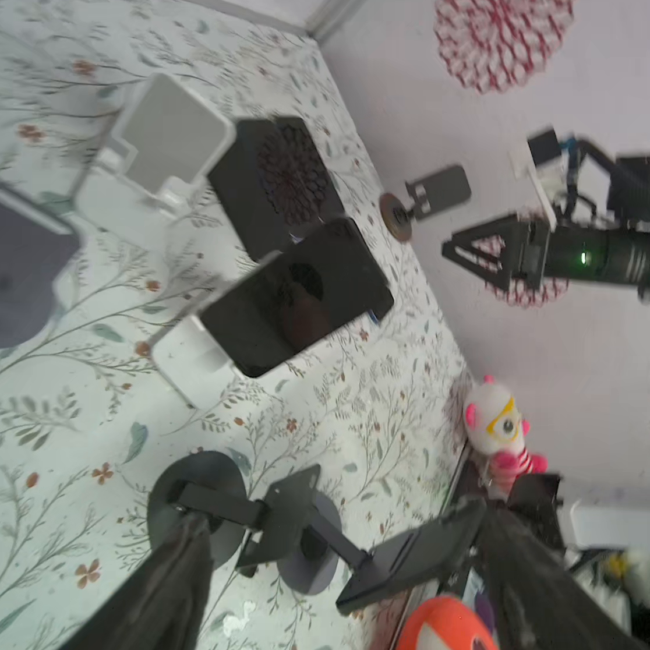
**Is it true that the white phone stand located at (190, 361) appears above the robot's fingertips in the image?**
yes

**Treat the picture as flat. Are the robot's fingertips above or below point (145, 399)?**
below

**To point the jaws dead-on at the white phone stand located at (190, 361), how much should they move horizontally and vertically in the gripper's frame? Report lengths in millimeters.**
left 133 mm, down 96 mm

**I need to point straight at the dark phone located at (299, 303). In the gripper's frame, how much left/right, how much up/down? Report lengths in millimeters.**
left 38 mm, down 42 mm

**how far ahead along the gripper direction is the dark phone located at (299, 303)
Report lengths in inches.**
8.3 in

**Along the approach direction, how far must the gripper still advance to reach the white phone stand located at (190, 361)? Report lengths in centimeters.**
21.8 cm

